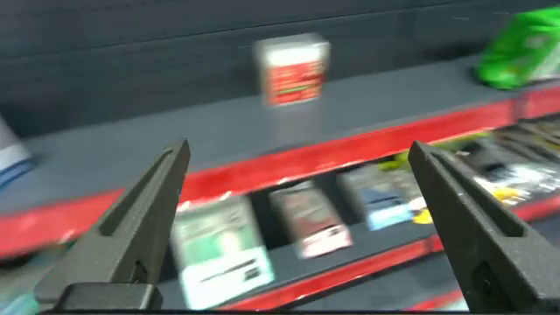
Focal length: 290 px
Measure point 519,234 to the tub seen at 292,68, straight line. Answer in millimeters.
~376 millimetres
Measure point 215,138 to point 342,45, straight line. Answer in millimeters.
~390 millimetres
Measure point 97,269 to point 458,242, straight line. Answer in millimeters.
~106 millimetres
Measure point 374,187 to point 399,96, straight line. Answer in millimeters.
~416 millimetres
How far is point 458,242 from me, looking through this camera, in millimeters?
~95 millimetres
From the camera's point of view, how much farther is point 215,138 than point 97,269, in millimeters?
~335 millimetres
